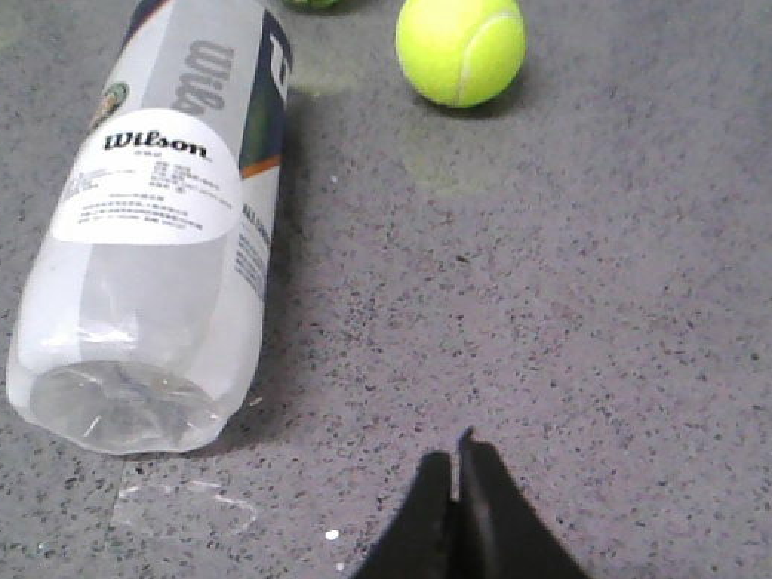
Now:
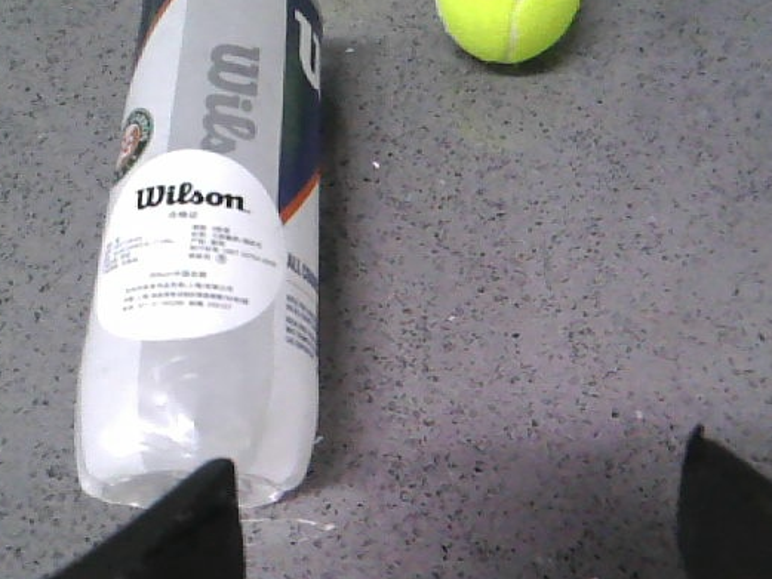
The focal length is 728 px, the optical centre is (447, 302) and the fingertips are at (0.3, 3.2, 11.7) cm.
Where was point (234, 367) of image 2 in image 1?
[182, 275]
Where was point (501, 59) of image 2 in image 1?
[453, 101]
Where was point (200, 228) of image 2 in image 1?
[163, 165]
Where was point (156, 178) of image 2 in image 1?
[125, 127]
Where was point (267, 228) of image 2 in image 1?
[226, 177]
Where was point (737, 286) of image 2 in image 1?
[666, 284]
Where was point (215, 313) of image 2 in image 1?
[169, 229]
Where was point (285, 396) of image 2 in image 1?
[229, 314]
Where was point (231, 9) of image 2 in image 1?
[212, 19]
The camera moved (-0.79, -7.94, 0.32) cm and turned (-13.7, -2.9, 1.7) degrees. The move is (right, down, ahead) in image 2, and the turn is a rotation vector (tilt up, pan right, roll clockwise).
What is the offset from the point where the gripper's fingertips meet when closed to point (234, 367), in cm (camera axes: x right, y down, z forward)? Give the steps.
Match in image 1: (182, 275)
Lens distortion: small
Corrected for the turn = (182, 275) rotated by (13.7, 2.9, -1.7) degrees = (211, 105)
Shift in y = 105 − 367 = -262 px
Pixels from centre = 105 − 302 = -197 px
Depth = (focal length × move down − pixels from centre × move ahead) / shift = (728 × (-7.94) − (-197) × 0.32) / (-262) = (-5780.32 − (-63.04)) / (-262) = -5717.28 / (-262) = 21.8 cm
Right of the camera = (x − centre x) × depth / focal length = (234 − 447) × 21.8 / 728 = -6.4 cm
Down from the camera = (y − centre y) × depth / focal length = (367 − 302) × 21.8 / 728 = 1.9 cm
From the fingertips = (right, down, depth) − fingertips = (-6.4, 1.9, 21.8) − (0.3, 3.2, 11.7) = (-6.7, -1.3, 10.1) cm
Would the fingertips close on that exact spot? no
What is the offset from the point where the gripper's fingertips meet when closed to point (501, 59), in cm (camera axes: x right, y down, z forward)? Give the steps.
Match in image 1: (453, 101)
Lens distortion: small
Corrected for the turn = (453, 101) rotated by (13.7, 2.9, -1.7) degrees = (483, -105)
Shift in y = -105 − 59 = -164 px
Pixels from centre = -105 − 302 = -407 px
Depth = (focal length × move down − pixels from centre × move ahead) / shift = (728 × (-7.94) − (-407) × 0.32) / (-164) = (-5780.32 − (-130.24)) / (-164) = -5650.08 / (-164) = 34.5 cm
Right of the camera = (x − centre x) × depth / focal length = (501 − 447) × 34.5 / 728 = 2.6 cm
Down from the camera = (y − centre y) × depth / focal length = (59 − 302) × 34.5 / 728 = -11.5 cm
From the fingertips = (right, down, depth) − fingertips = (2.6, -11.5, 34.5) − (0.3, 3.2, 11.7) = (2.3, -14.7, 22.8) cm
Would the fingertips close on that exact spot? no
